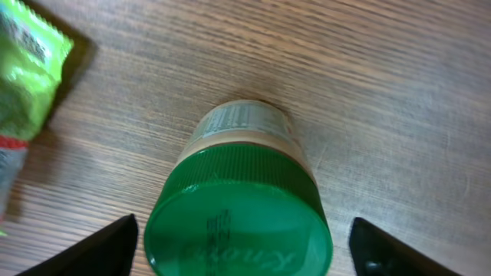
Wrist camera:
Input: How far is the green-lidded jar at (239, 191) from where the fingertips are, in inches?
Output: 1.0 inches
